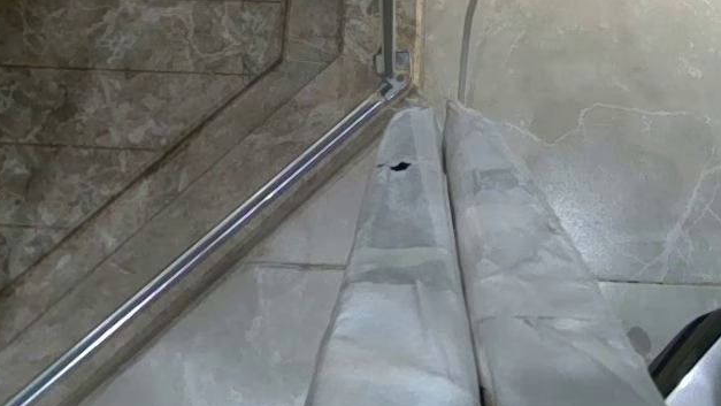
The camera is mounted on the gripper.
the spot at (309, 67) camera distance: 71.2 cm
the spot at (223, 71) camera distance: 71.5 cm
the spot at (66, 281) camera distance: 67.2 cm
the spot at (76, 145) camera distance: 69.7 cm
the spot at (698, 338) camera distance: 44.3 cm
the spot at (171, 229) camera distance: 67.5 cm
